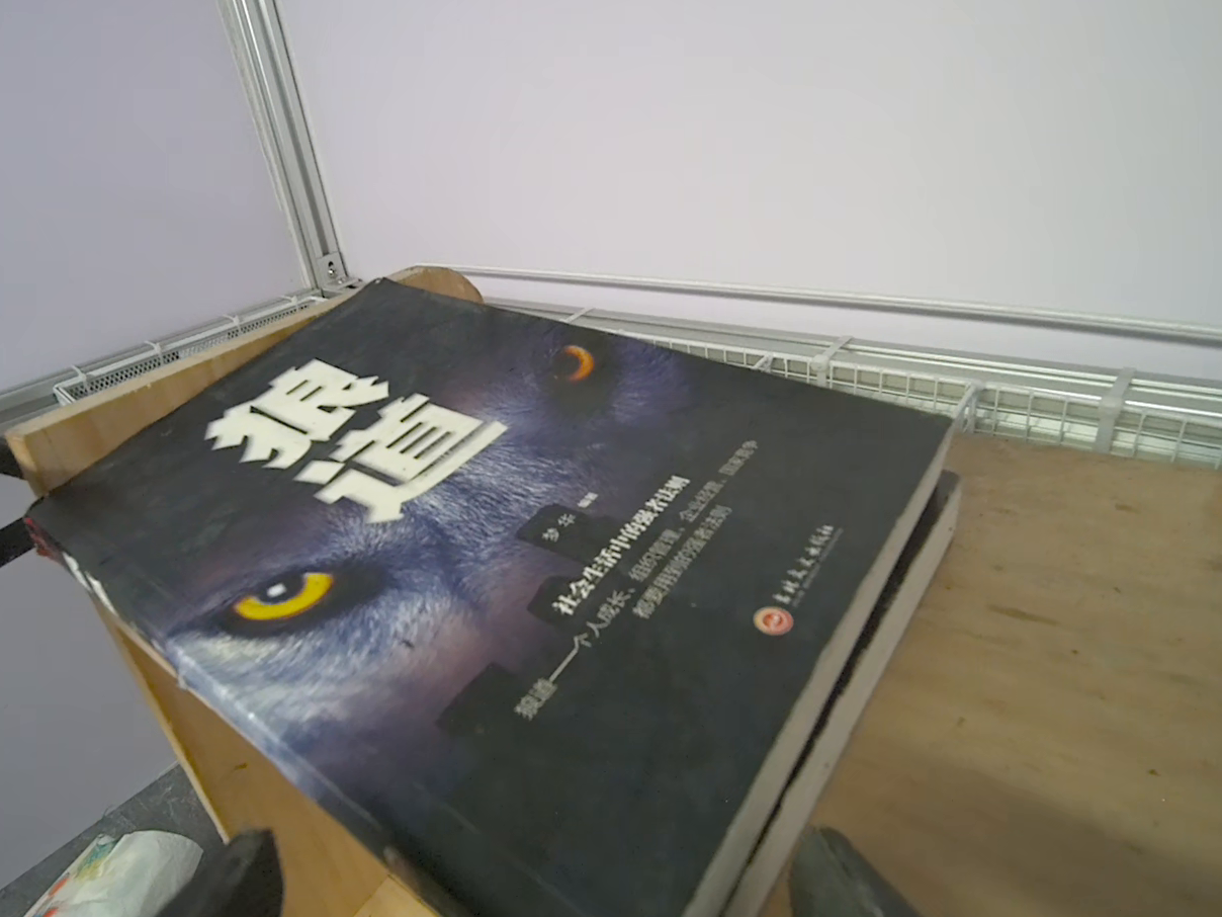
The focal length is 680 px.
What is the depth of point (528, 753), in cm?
12.1
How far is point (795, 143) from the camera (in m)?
0.361
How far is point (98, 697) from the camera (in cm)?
68.6
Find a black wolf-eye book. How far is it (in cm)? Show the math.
Position in the image: (505, 555)
Edges: (321, 804), (717, 365)
Size in pixels = √((717 - 321)² + (804 - 365)²) = 591 px
Physical size ≈ 14.9 cm
Depth = focal length × physical size / size in pixels = 680 × 14.9 / 591 = 17.1 cm
